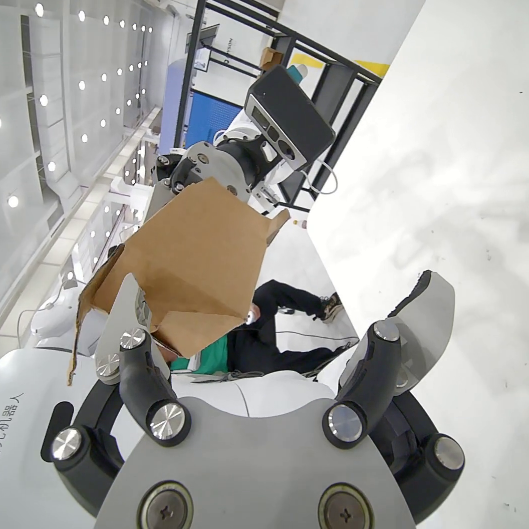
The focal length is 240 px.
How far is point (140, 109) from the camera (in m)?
5.540
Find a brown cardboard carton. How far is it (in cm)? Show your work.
Position in the image: (196, 258)
Edges: (117, 249), (249, 306)
Size in pixels = sqrt((249 - 117)**2 + (306 - 249)**2) = 144 px
Real size ~ 8.6 cm
Distance = focal length * real size / size in pixels = 240 * 8.6 / 144 = 14.3 cm
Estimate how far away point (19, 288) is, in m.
3.414
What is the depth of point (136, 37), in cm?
464.5
